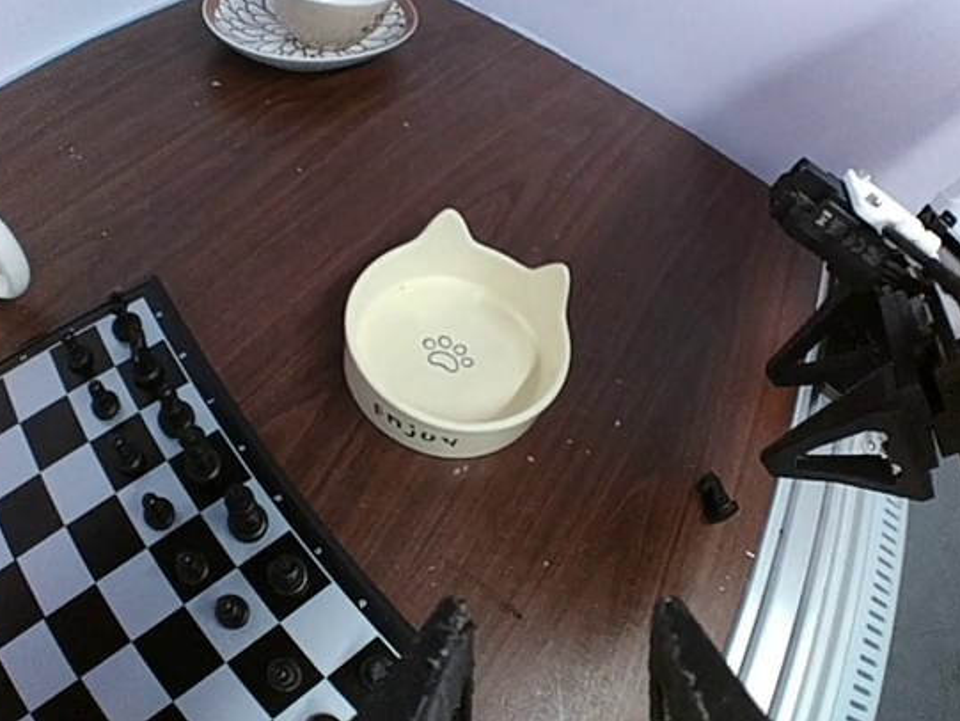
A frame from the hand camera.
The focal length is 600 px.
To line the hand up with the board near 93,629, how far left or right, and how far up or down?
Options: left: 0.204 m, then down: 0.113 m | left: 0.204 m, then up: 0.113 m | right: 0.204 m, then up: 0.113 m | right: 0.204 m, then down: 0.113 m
left: 0.204 m, then down: 0.113 m
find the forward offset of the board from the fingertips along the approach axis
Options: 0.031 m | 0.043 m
0.043 m
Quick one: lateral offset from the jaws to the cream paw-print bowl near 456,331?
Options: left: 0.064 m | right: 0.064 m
left: 0.064 m
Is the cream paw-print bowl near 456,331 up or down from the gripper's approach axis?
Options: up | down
down
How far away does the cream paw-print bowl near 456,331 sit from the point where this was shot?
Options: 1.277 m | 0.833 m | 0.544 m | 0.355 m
0.355 m
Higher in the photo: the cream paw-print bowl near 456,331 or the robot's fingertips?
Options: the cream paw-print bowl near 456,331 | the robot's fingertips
the cream paw-print bowl near 456,331
